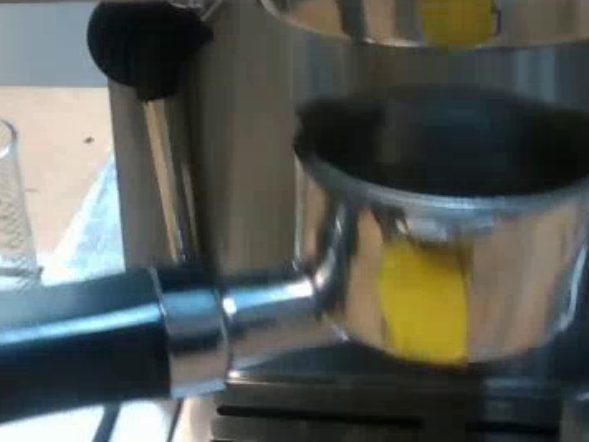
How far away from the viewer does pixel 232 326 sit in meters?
0.193

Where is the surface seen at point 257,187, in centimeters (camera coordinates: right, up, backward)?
(-1.1, 1.0, -30.6)

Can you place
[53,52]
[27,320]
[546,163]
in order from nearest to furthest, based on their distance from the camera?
[27,320] → [546,163] → [53,52]

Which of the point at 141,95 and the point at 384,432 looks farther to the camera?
the point at 384,432

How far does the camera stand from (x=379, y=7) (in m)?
0.180

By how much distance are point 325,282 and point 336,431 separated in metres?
0.135

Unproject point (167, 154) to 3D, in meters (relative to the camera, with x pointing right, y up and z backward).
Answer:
(-0.037, 0.019, -0.294)

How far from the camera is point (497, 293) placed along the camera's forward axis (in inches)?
7.24

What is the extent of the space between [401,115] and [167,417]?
0.152m

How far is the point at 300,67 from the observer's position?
0.285m

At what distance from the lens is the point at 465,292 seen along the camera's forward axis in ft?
0.599

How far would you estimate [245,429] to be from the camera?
12.58 inches

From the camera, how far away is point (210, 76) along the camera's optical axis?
28.8 cm

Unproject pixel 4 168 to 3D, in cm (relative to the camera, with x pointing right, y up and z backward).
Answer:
(-10.8, 2.0, -37.3)

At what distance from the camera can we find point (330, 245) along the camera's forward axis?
0.190 meters

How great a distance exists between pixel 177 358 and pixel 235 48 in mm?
121

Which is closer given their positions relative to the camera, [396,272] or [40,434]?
[396,272]

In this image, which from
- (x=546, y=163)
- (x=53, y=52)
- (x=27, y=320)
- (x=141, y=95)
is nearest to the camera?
(x=27, y=320)

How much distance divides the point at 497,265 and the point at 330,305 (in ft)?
0.110

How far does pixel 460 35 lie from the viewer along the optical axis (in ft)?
0.586

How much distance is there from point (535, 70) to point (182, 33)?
0.312 feet

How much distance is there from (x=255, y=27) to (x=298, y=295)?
107mm

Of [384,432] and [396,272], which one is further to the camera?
[384,432]
